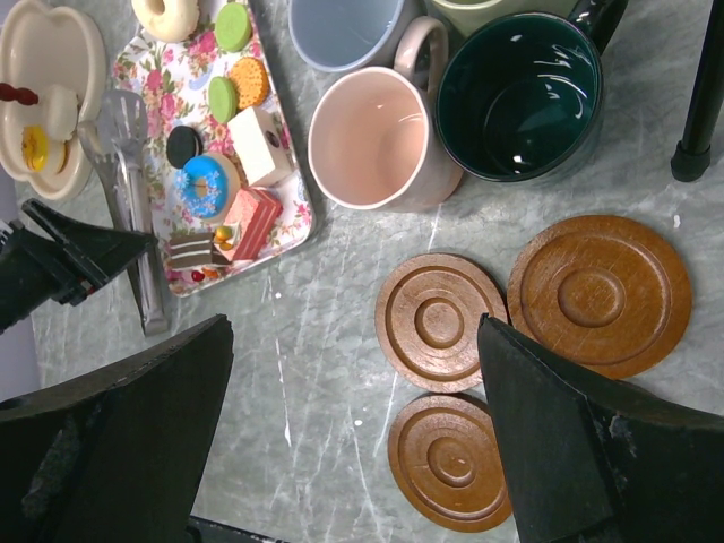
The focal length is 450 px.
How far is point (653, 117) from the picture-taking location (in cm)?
27.7

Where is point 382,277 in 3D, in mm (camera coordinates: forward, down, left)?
(380, 7, -11)

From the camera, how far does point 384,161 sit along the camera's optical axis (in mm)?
361

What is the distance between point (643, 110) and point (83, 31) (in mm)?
622

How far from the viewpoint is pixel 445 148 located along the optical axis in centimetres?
27.9

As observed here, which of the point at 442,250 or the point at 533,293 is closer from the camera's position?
the point at 533,293

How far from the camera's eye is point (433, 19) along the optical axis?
0.879 ft

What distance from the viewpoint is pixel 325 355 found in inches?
16.33

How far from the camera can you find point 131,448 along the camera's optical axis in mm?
87

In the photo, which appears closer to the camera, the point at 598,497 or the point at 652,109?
the point at 598,497

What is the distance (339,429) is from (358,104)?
0.929ft

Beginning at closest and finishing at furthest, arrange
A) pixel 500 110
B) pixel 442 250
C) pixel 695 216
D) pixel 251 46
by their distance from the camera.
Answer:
pixel 695 216
pixel 500 110
pixel 442 250
pixel 251 46

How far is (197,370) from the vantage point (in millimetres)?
118

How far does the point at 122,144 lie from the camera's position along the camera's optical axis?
0.531 metres

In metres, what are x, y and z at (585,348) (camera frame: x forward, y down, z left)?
(0.296, 0.054, -0.144)

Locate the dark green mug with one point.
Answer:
(519, 95)

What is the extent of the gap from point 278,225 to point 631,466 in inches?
15.55

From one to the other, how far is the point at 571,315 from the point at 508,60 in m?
0.171
